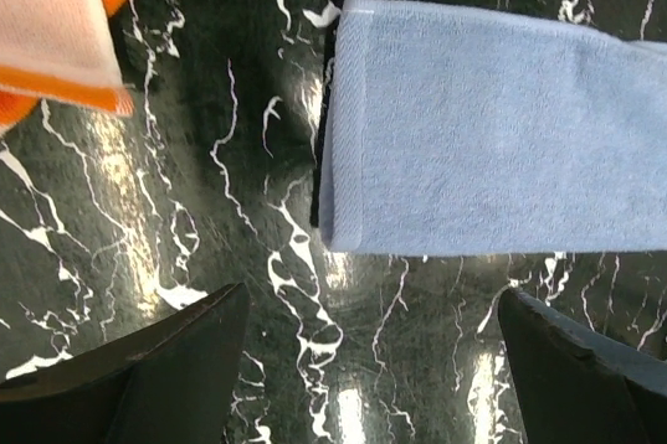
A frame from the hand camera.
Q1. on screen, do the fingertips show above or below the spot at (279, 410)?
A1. above

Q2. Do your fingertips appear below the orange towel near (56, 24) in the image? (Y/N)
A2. Y

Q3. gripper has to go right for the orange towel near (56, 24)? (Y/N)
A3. N

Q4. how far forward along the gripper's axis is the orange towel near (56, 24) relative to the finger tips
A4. 3.6 in

